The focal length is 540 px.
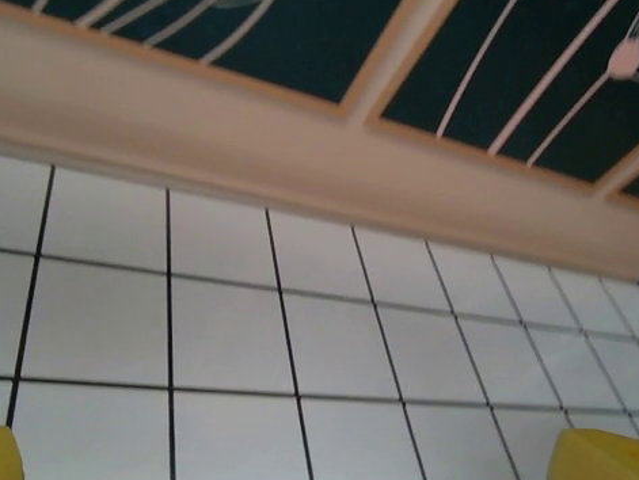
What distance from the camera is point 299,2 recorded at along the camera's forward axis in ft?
1.379

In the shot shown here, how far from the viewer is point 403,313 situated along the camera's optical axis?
1.741ft

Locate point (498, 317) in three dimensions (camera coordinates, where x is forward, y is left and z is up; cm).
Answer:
(59.8, -19.4, -8.6)

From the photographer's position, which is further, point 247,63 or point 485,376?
point 485,376

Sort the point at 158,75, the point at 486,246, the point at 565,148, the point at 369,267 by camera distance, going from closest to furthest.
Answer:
the point at 158,75 < the point at 369,267 < the point at 565,148 < the point at 486,246

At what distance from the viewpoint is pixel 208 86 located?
46.0cm

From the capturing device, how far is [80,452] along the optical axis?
0.312 metres

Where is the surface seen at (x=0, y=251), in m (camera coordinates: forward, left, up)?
(0.371, 0.231, -0.008)

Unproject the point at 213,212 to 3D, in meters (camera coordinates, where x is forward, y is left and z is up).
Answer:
(0.499, 0.100, 0.026)

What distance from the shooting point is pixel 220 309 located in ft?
1.414

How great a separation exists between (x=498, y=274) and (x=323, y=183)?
245mm

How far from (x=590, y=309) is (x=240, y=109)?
0.511 metres

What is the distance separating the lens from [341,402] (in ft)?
1.406

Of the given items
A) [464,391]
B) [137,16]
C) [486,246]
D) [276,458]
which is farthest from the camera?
[486,246]

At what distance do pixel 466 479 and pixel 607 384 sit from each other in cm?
26.7

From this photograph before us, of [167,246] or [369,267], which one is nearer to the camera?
[167,246]

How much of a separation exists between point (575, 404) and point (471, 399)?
0.142m

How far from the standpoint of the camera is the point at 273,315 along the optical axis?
1.484 ft

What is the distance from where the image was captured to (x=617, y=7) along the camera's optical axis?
1.580 ft

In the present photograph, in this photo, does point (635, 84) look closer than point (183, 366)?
No

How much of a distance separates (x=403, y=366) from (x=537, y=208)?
1.019 ft

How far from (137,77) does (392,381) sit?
0.337 meters

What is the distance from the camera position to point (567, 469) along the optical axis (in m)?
0.091
